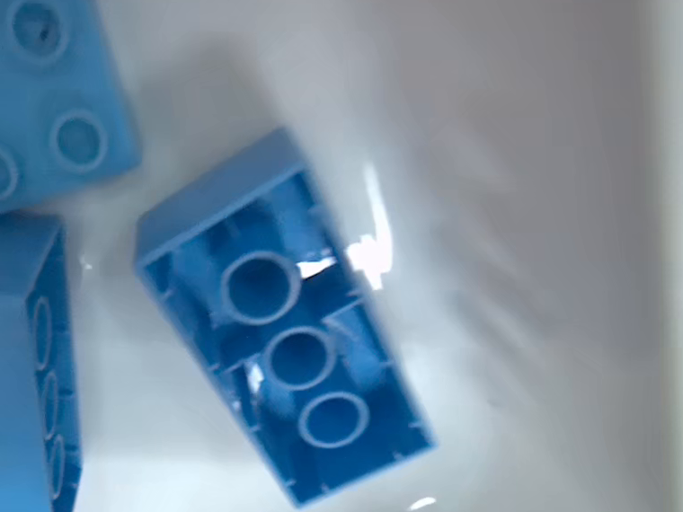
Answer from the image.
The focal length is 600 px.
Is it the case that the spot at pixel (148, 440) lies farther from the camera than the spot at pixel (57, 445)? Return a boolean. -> true
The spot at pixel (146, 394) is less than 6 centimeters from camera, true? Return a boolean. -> false
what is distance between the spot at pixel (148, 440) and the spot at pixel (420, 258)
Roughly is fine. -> 7 centimeters
